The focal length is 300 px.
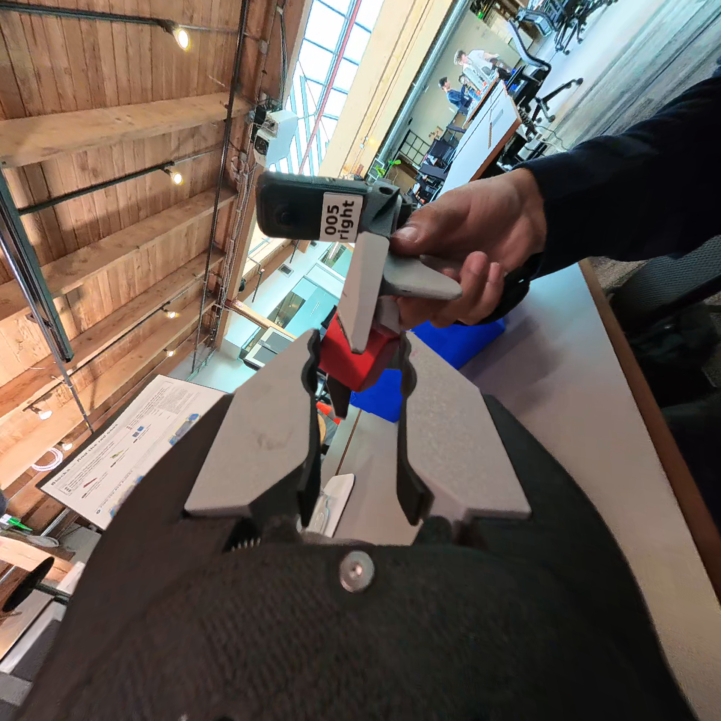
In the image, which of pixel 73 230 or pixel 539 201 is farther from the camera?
pixel 73 230

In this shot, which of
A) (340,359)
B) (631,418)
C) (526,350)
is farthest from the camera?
(526,350)

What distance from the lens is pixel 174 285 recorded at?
4.810m

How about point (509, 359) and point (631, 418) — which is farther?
point (509, 359)

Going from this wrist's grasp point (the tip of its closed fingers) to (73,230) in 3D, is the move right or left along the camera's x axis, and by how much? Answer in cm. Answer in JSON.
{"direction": "left", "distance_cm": 277.5}

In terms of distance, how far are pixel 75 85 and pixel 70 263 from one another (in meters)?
1.495

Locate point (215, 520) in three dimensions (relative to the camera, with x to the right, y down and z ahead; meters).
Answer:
(-0.029, 0.032, 0.061)

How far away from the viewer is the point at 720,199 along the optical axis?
8.46 inches

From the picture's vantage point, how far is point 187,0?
104.42 inches

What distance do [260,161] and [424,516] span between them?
457.4cm

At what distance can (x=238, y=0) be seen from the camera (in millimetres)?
3142

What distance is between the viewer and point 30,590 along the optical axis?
8.486 feet

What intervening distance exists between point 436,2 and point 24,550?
9.100m

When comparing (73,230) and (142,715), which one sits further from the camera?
(73,230)

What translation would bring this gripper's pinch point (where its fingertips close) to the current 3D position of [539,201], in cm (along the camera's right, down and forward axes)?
(12.7, -9.9, 6.1)

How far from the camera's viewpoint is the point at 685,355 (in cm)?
86.5

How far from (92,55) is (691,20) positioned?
4.128 metres

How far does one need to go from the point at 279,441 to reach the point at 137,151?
14.075ft

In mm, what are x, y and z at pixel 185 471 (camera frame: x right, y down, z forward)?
(-41, 26, 70)

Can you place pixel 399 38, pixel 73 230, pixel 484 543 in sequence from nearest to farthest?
pixel 484 543 → pixel 73 230 → pixel 399 38

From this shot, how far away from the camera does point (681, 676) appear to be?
0.129 meters

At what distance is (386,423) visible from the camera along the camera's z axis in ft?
1.961

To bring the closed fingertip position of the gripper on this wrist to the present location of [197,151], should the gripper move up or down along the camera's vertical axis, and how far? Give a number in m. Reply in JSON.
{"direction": "up", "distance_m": 2.633}

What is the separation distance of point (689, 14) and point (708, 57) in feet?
2.908

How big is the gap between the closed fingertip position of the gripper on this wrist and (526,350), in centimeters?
26.8

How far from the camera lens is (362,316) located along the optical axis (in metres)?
0.125

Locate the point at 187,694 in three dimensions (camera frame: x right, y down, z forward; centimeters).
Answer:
(-2.2, 4.2, 3.8)
